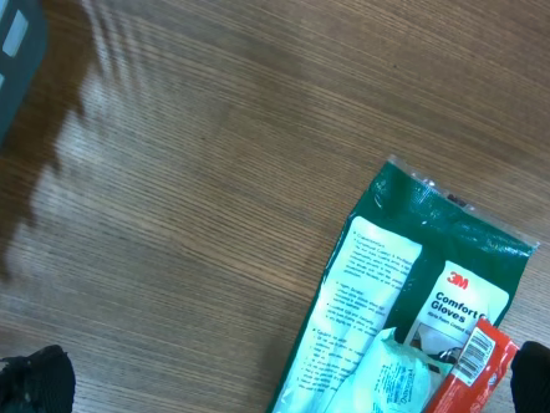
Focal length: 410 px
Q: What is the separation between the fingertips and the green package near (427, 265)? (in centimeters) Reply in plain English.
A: Around 19.6 centimetres to the green package near (427, 265).
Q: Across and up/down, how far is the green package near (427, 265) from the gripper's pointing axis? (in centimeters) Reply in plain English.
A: You'd move 8.4 centimetres right and 7.2 centimetres down.
